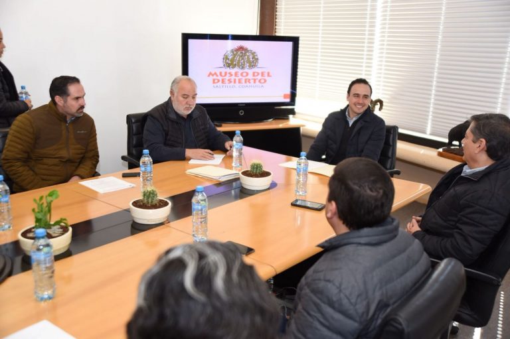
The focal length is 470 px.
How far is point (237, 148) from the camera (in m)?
3.395
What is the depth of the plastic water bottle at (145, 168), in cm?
271.9
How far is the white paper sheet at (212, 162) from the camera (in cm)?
332.8
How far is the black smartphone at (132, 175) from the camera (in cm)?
295.1
